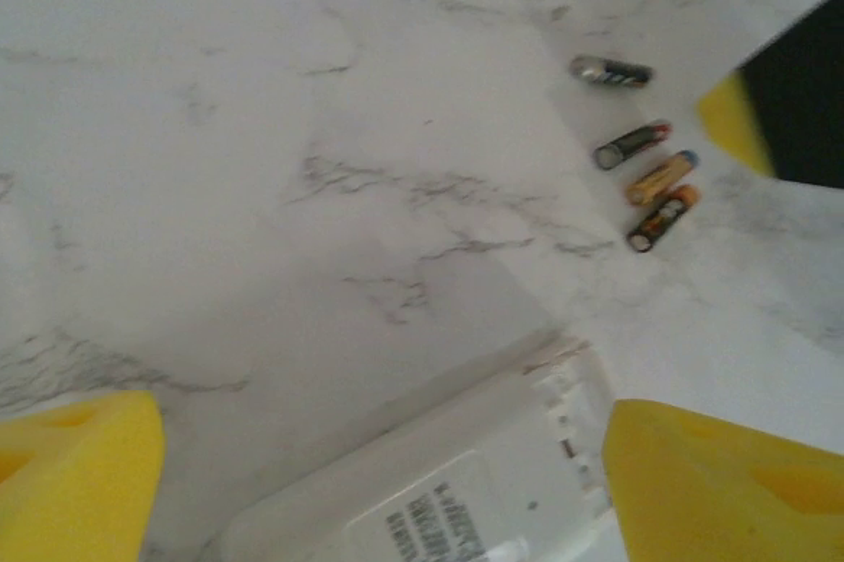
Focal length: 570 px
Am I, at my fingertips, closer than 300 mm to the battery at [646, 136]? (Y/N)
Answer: Y.
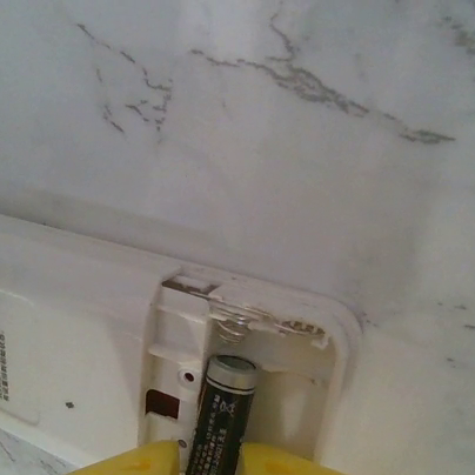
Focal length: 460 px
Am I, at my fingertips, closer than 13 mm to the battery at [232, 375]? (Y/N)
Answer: N.
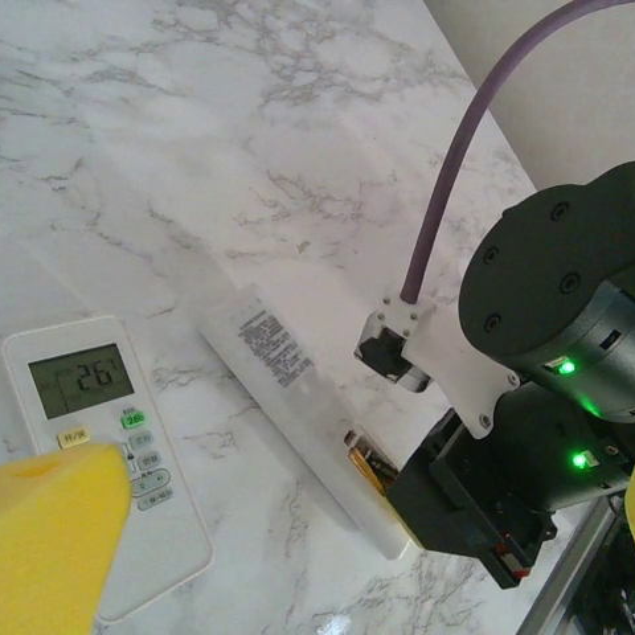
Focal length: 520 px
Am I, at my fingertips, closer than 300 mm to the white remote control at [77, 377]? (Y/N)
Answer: Y.
